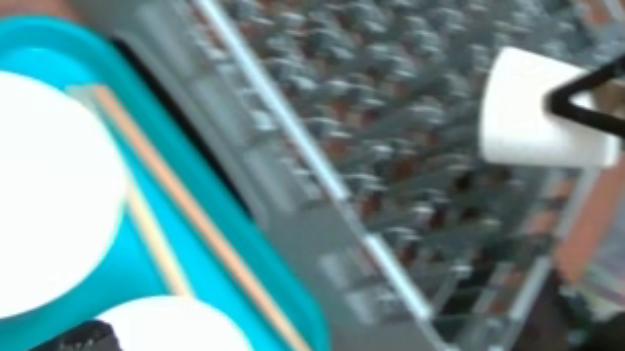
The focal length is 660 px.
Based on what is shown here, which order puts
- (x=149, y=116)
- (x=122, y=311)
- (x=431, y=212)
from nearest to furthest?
(x=122, y=311) < (x=149, y=116) < (x=431, y=212)

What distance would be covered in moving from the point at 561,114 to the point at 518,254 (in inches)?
7.47

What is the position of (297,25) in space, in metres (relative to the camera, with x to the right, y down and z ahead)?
(-0.011, -0.120, 0.529)

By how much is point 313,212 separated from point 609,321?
0.24m

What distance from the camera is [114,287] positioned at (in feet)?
1.37

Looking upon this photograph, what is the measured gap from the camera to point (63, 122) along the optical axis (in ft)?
1.23

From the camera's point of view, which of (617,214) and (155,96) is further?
(617,214)

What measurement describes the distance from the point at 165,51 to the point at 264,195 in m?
0.11

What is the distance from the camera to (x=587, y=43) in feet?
2.39

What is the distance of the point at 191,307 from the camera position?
39.0 cm

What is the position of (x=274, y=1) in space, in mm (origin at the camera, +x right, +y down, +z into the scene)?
(-28, -138, 525)

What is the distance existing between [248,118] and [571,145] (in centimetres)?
19.7

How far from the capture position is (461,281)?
552mm

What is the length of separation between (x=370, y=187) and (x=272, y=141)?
152mm

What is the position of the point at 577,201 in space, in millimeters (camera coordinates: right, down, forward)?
(235, 25, 559)

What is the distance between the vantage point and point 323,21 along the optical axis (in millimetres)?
545

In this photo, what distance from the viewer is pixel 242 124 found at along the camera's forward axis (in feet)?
1.35

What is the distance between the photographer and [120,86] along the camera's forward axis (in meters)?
0.43

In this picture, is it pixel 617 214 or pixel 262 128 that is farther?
pixel 617 214

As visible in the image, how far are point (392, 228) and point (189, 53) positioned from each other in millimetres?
221

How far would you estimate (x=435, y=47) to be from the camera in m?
0.61

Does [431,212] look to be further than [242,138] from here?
Yes

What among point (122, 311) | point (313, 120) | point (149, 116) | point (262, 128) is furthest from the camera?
point (313, 120)
